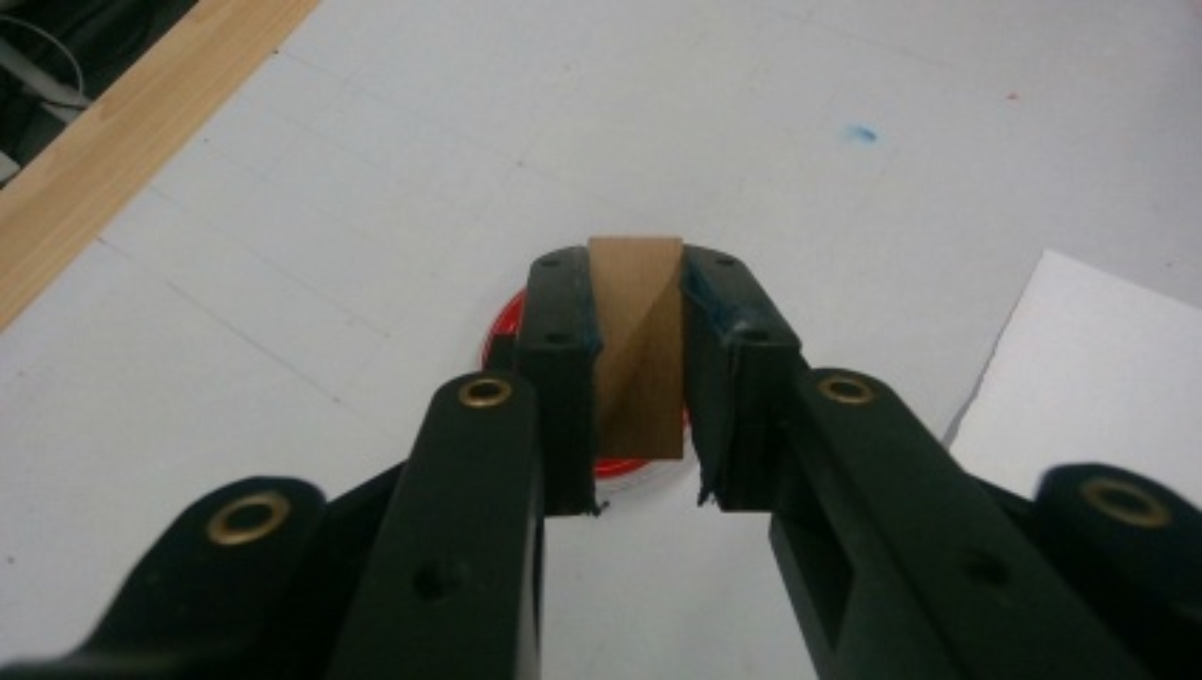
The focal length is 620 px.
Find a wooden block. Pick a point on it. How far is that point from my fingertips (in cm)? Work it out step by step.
Where the fingertips would meet: pixel (628, 313), depth ~ 10.8 cm
Wooden block: pixel (633, 262), depth ~ 10.0 cm
Ahead = object depth - fingertip depth = 10.0 - 10.8 = -0.8 cm
Right of the fingertips ~ 0.1 cm
Down from the fingertips ~ -0.8 cm
Straight-line distance = sqrt(ahead**2 + right**2 + down**2) = sqrt((-0.8)**2 + 0.1**2 + (-0.8)**2) = 1.1 cm
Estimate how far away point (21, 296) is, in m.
0.28
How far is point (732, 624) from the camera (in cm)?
18.6
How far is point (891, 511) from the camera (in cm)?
5.8
